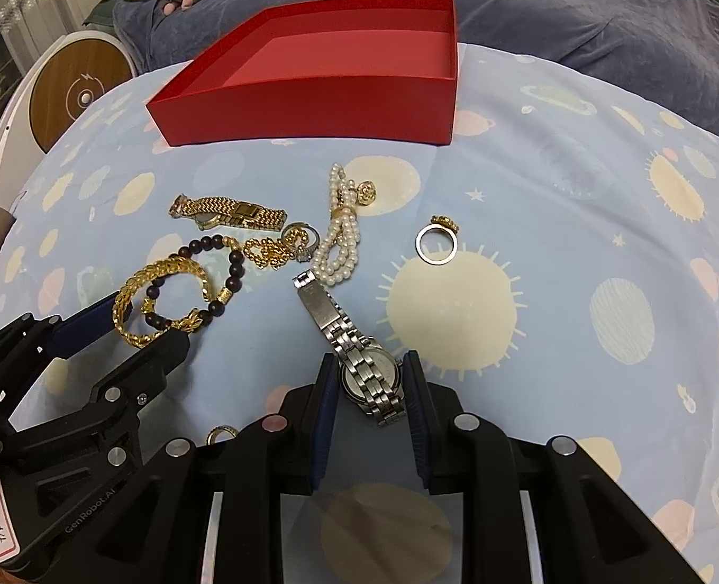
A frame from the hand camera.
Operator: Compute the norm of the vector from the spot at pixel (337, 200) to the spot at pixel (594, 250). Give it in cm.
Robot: 14.6 centimeters.
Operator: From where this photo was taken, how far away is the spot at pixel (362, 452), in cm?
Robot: 12.1 centimeters.
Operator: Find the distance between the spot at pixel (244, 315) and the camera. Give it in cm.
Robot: 15.4 centimeters.
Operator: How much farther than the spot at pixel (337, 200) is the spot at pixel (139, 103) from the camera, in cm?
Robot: 14.5 centimeters.
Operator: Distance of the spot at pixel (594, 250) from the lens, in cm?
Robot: 14.6 centimeters.
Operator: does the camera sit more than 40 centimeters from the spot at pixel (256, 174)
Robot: No.
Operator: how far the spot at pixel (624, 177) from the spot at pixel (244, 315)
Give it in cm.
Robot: 25.7 centimeters.
